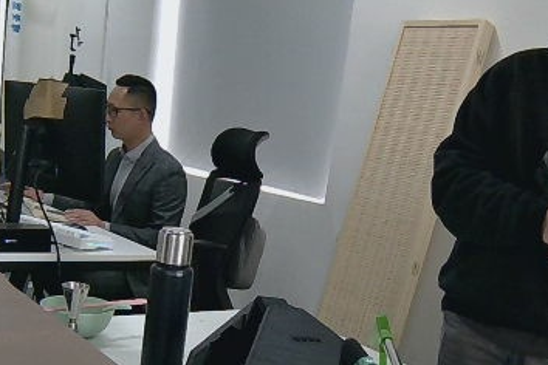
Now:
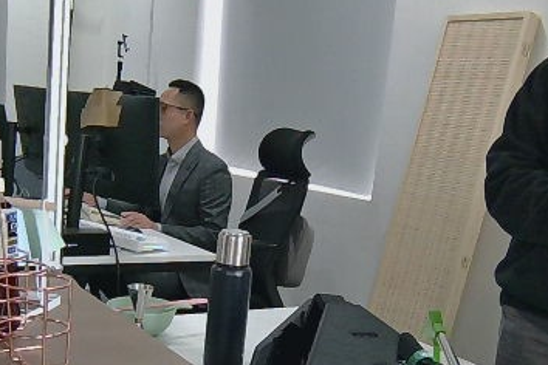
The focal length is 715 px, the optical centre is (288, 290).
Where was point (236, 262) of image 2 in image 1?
[176, 261]
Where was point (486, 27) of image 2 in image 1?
[442, 33]
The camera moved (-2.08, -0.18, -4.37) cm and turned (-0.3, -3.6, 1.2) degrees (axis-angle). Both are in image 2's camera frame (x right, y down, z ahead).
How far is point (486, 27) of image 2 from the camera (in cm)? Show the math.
In image 1: (442, 33)
Lens distortion: small
Corrected for the turn = (442, 33) rotated by (0.3, 3.6, -1.2) degrees = (484, 21)
Disparity in y = 21 - 27 = -6 px, too small to triangulate
Estimated depth: about 275.3 cm
